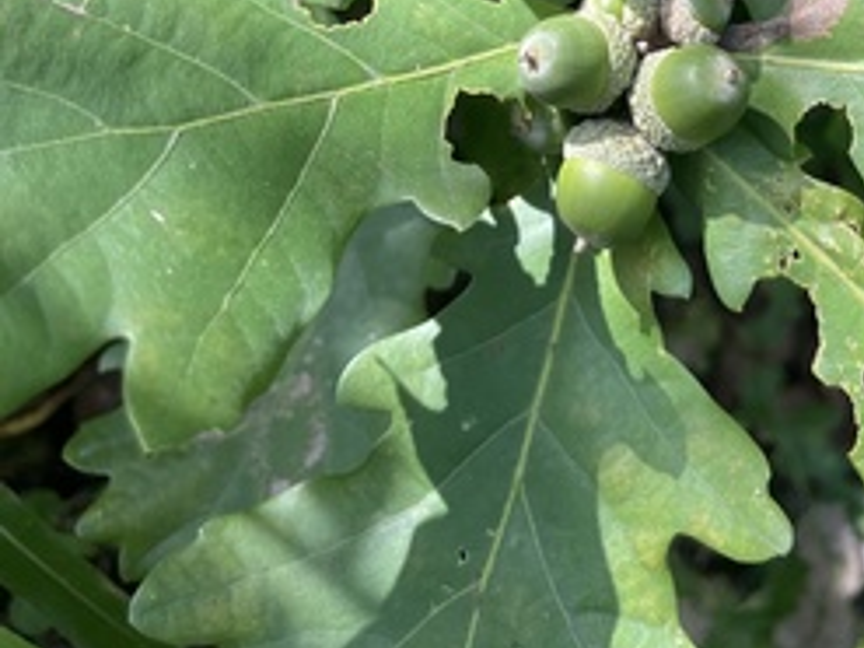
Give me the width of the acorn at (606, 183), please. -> 1.6 centimetres
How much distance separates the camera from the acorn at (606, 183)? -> 43.6 centimetres
